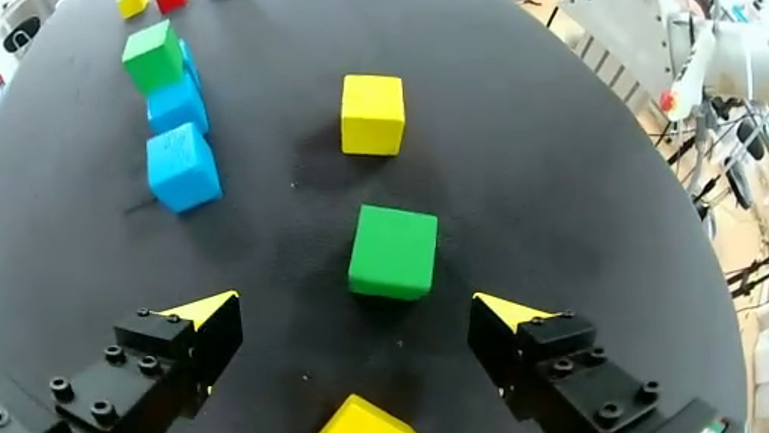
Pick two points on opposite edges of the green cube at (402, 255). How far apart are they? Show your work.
True span ≈ 3.1 cm
Edge pixels: (352, 248), (434, 260)
Span in the image = sqrt((434 - 352)^2 + (260 - 248)^2) = 83 px
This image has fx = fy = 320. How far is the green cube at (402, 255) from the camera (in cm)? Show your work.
Distance = focal length * true span / span in the image = 320 * 3.1 / 83 = 12.0 cm
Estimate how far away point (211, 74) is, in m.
0.21
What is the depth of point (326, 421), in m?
0.10
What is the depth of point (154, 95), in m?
0.16
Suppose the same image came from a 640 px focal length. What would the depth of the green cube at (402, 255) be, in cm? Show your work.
Distance = focal length * true span / span in the image = 640 * 3.1 / 83 = 23.9 cm
